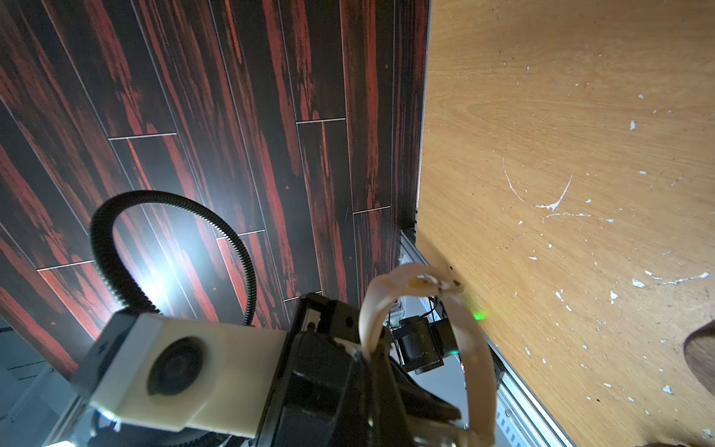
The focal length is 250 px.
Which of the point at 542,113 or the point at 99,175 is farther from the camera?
the point at 99,175

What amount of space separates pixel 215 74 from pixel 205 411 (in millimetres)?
528

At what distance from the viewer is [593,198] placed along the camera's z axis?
247mm

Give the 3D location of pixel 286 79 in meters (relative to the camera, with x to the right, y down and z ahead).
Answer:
(-0.149, -0.264, 0.497)

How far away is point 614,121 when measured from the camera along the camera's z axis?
0.726ft

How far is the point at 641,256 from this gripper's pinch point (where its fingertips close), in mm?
275

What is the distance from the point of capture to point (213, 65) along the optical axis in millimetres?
456

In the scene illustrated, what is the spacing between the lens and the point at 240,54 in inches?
18.07

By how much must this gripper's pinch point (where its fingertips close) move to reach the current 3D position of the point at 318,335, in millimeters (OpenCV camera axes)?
(-24, 7, 40)

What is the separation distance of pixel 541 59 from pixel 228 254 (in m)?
0.693

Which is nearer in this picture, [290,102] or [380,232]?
[290,102]

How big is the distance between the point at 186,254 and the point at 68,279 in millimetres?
241

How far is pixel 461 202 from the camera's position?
44.9 cm

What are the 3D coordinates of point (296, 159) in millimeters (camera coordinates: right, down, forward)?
(-149, -132, 573)

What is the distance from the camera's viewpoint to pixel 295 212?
634 mm

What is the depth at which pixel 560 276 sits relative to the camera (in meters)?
0.293

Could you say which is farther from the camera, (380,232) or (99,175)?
(380,232)

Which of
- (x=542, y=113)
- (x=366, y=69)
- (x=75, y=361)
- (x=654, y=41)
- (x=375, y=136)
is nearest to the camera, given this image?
(x=654, y=41)

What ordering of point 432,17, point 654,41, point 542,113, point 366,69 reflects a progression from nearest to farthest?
point 654,41
point 542,113
point 432,17
point 366,69

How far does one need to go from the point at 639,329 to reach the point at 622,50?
0.751 feet

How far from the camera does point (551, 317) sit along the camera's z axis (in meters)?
0.315

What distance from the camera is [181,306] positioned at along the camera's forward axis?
0.672 meters

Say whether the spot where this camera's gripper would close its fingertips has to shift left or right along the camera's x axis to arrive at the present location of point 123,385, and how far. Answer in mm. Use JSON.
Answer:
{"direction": "left", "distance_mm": 80}

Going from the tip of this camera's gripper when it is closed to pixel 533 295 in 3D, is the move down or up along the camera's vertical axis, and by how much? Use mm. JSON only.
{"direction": "down", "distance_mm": 42}

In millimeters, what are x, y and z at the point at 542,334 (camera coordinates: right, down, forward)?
(239, 139, 331)

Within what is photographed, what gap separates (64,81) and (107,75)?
0.209 ft

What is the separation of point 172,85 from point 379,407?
588 millimetres
